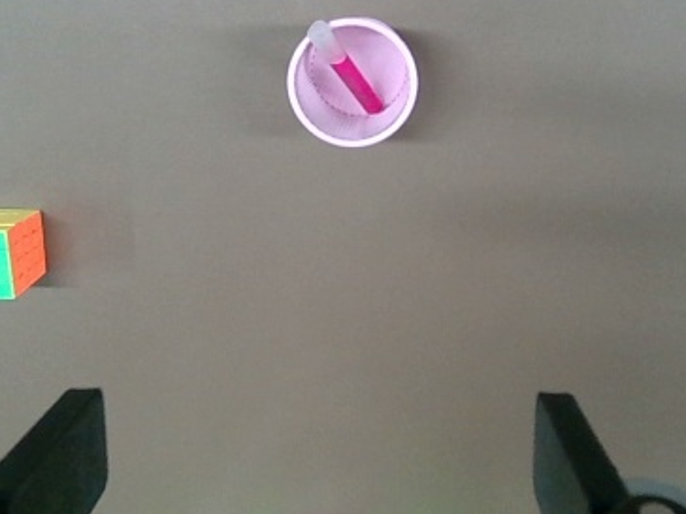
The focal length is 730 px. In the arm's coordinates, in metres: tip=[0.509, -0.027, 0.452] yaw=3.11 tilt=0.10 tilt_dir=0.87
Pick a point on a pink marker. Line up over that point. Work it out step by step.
Pink marker: pixel (355, 80)
Where the gripper would land: (387, 148)
Gap right in the image ≈ -0.021 m
Gap up in the image ≈ 0.060 m
Image right, in the arm's axes = (cos(yaw), sin(yaw)) = (cos(3.11), sin(3.11)) = (-1.000, 0.032)
Image up, in the arm's axes = (-sin(yaw), cos(yaw)) = (-0.032, -1.000)
Move = gap right · image right + gap up · image up = -0.021 · (-1.000, 0.032) + 0.060 · (-0.032, -1.000) = (0.019, -0.061) m
Goal = tip + move = (0.509, -0.027) + (0.019, -0.061) = (0.528, -0.088) m
Length of the move = √(0.019² + (-0.061)²) = 0.064 m
Lined up to begin with (within 0.02 m)? 0.064 ≥ 0.02, so no
